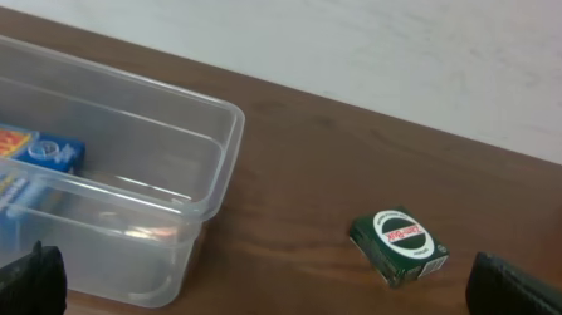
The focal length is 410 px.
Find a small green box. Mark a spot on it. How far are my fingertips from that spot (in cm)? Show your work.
Where the fingertips would meet: at (264, 283), depth: about 9.5 cm
Small green box: at (404, 252), depth: about 33.5 cm
Forward = object depth - fingertip depth = 33.5 - 9.5 = 24.0 cm
Right of the fingertips: about 11.5 cm
Down from the fingertips: about 6.4 cm
Distance = sqrt(forward^2 + right^2 + down^2) = sqrt(24.0^2 + 11.5^2 + 6.4^2) = 27.4 cm
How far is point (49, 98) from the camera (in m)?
0.313
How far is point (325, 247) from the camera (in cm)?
35.2
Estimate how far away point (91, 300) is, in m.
0.255
